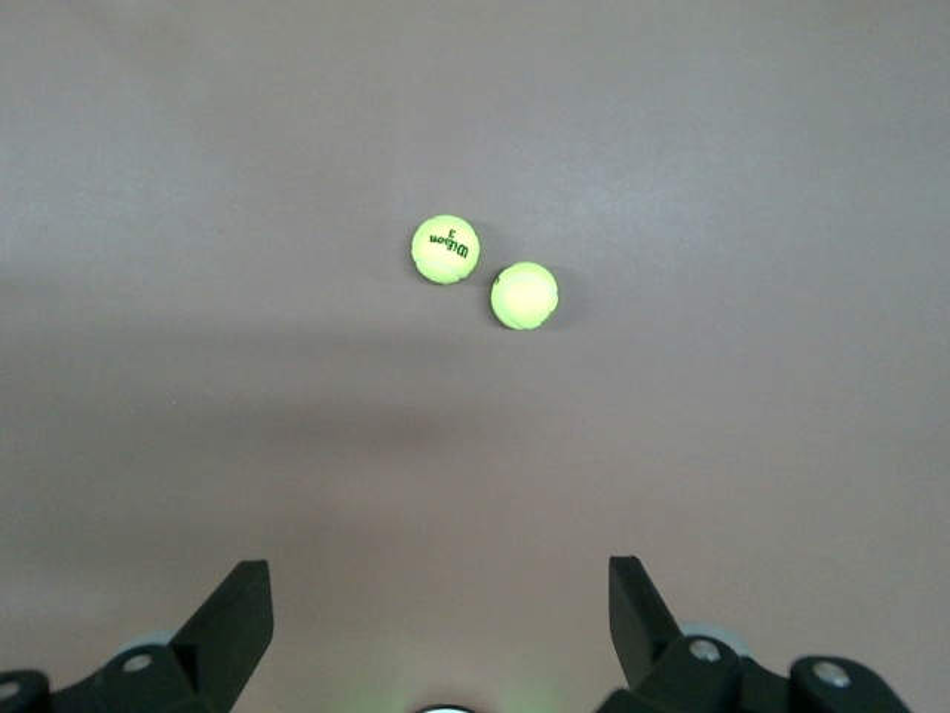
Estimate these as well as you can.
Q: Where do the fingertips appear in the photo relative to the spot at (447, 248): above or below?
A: below
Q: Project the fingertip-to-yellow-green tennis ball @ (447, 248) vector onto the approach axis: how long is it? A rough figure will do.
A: ~41 centimetres
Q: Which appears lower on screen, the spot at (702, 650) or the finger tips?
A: the spot at (702, 650)
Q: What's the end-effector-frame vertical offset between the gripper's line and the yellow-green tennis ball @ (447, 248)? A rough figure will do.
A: up 12 centimetres
